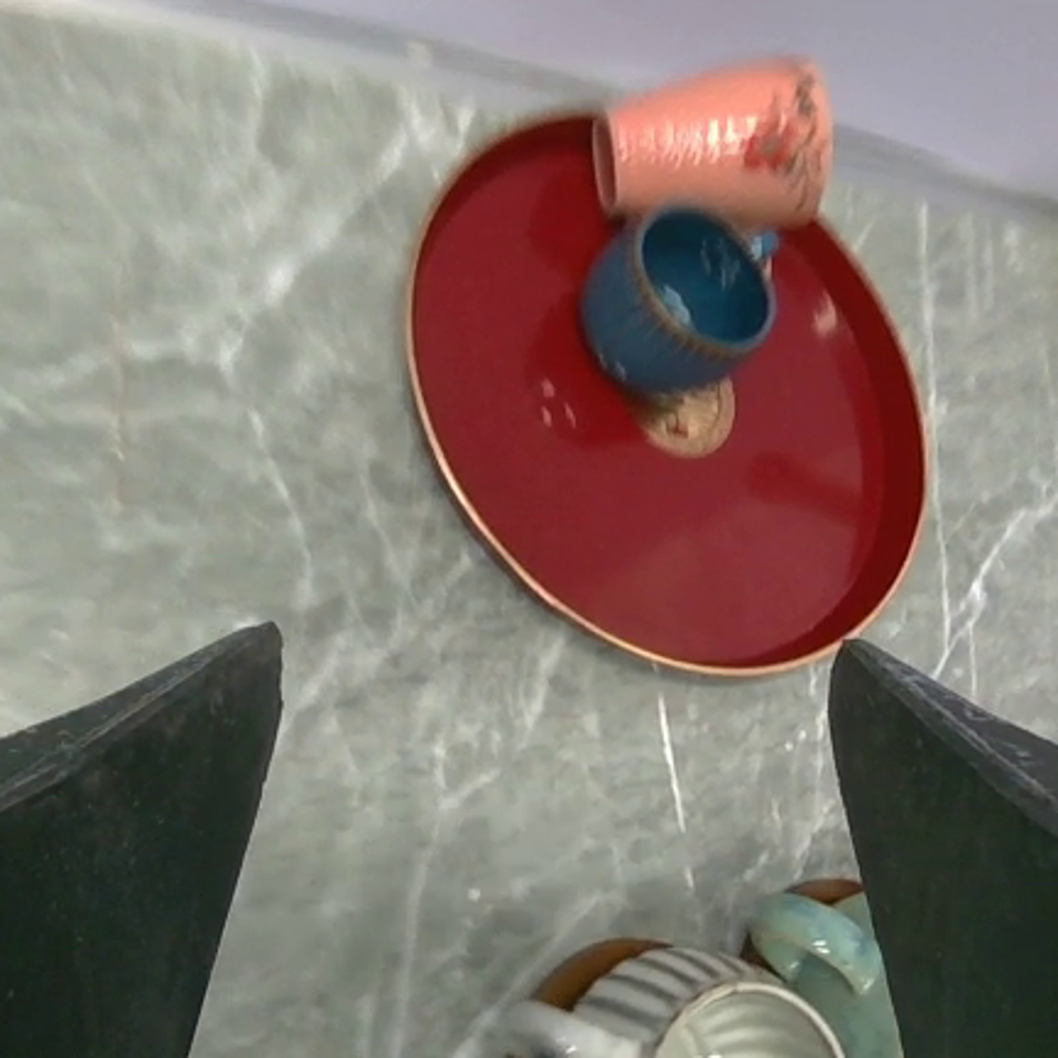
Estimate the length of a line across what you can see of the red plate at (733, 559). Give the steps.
Actual size ≈ 29.3 cm
Edges: (412, 293), (919, 526)
Size in pixels = √((919 - 412)² + (526 - 293)²) = 558 px
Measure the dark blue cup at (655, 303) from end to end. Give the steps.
Actual size ≈ 9.1 cm
Edges: (584, 322), (767, 276)
Size in pixels = √((767 - 584)² + (322 - 276)²) = 189 px
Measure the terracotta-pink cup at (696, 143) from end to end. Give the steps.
Actual size ≈ 11.5 cm
Edges: (593, 143), (831, 143)
Size in pixels = 831 - 593 = 238 px
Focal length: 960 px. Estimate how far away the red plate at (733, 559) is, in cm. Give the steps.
Depth = focal length × actual size / size in pixels = 960 × 29.3 / 558 = 50.4 cm
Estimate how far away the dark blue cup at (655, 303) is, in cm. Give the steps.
Depth = focal length × actual size / size in pixels = 960 × 9.1 / 189 = 46.2 cm
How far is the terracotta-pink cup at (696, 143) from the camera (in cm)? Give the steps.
Depth = focal length × actual size / size in pixels = 960 × 11.5 / 238 = 46.4 cm
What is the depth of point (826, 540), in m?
0.513
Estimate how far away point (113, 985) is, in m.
0.098
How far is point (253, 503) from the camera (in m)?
0.380
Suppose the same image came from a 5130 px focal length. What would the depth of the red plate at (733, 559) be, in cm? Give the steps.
Depth = focal length × actual size / size in pixels = 5130 × 29.3 / 558 = 269.4 cm
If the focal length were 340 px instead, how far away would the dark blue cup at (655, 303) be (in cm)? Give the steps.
Depth = focal length × actual size / size in pixels = 340 × 9.1 / 189 = 16.4 cm
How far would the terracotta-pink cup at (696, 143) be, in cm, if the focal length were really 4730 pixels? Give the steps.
Depth = focal length × actual size / size in pixels = 4730 × 11.5 / 238 = 228.6 cm
